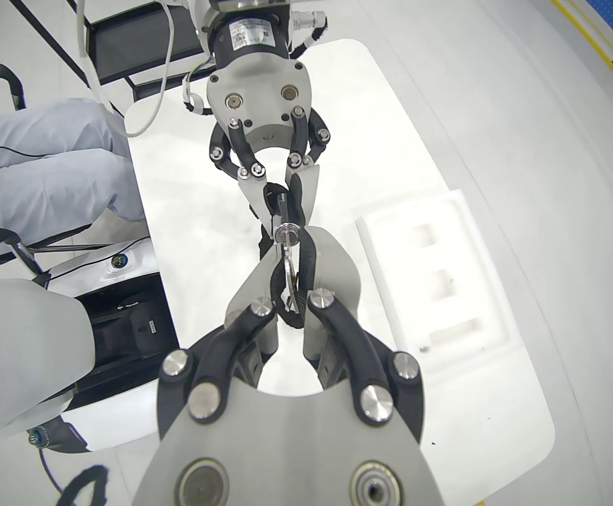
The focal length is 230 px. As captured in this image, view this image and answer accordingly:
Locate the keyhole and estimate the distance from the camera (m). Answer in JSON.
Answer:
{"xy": [286, 234], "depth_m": 0.155}

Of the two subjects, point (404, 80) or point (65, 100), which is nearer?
point (65, 100)

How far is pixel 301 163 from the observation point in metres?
0.171

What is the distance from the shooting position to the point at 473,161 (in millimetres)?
1206

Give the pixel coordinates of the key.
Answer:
[288, 268]

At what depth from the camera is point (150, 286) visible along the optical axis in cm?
73.6

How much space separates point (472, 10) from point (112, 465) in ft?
11.115

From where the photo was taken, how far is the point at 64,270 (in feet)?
2.133

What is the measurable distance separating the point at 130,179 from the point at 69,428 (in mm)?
729

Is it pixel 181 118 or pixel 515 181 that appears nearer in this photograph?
pixel 181 118

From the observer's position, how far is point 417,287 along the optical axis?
1.346ft

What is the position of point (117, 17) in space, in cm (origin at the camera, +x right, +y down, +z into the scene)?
(-75.4, -92.6, 82.8)

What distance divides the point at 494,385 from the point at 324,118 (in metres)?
0.644

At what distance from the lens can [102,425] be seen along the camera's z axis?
0.583 meters

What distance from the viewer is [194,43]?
775 millimetres

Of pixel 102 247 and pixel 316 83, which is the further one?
pixel 102 247

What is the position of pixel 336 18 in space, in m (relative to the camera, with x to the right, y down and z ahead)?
(0.232, -1.461, 1.398)

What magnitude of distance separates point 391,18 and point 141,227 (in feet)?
6.577

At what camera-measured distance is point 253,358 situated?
0.077m
